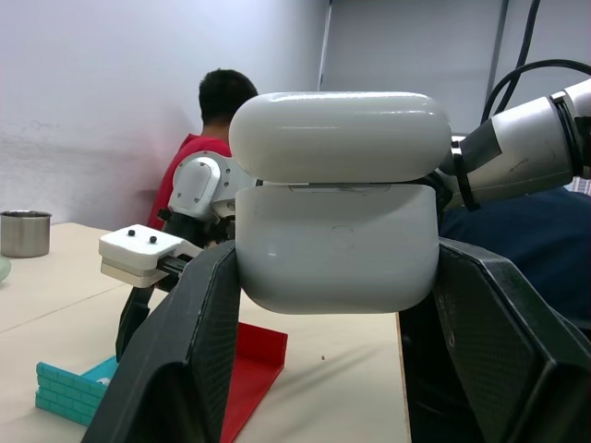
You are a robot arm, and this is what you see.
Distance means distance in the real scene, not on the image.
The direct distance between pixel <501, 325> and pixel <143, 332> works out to 6 centimetres.
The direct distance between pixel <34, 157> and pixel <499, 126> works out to 93 centimetres.
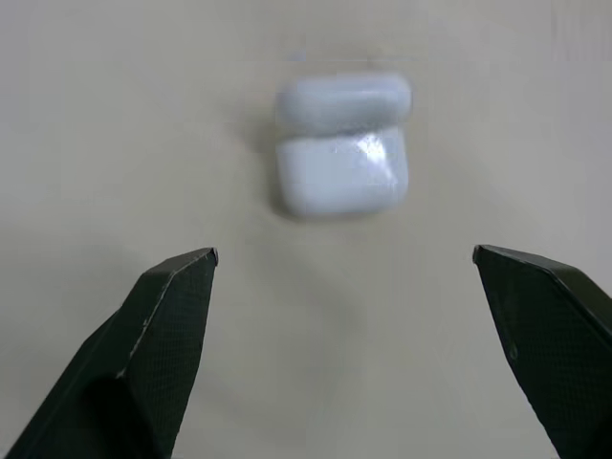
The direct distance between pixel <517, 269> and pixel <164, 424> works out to 8 centimetres.
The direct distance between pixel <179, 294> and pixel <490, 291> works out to 7 centimetres.
